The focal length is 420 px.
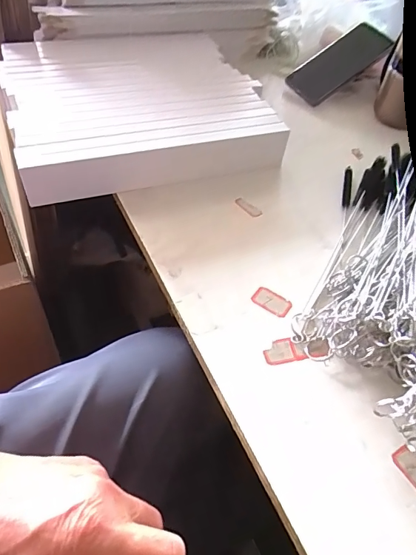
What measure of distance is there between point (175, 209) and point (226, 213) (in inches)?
2.28

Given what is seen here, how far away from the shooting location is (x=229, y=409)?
0.331 meters

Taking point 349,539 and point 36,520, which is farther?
point 349,539

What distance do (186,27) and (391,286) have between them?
20.37 inches

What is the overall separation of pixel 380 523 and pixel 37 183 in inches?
16.68

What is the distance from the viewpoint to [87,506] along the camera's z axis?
0.219 meters

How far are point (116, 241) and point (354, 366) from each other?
29.39 inches

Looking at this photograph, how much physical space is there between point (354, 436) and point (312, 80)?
53.7 cm

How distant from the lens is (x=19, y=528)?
21.1cm

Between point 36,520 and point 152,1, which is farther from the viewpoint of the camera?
point 152,1

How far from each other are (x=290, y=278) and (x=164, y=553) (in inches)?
10.39

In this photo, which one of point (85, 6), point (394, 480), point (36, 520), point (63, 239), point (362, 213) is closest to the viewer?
point (36, 520)

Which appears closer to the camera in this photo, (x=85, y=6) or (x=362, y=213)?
(x=362, y=213)

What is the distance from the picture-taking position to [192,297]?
1.291ft

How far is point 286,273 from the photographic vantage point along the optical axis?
417 millimetres

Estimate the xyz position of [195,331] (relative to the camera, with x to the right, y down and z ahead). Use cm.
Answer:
(-1.2, 4.8, 37.1)

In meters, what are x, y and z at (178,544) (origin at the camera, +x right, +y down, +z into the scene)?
(-0.016, 0.145, 0.226)

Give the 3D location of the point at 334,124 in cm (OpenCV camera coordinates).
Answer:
(18.7, -22.5, 61.3)

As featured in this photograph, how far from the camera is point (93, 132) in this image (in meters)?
0.611

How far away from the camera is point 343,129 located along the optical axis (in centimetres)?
60.6

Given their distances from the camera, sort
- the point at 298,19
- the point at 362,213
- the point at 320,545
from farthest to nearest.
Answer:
the point at 298,19
the point at 362,213
the point at 320,545

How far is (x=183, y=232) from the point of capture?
449 millimetres

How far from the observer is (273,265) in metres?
0.425
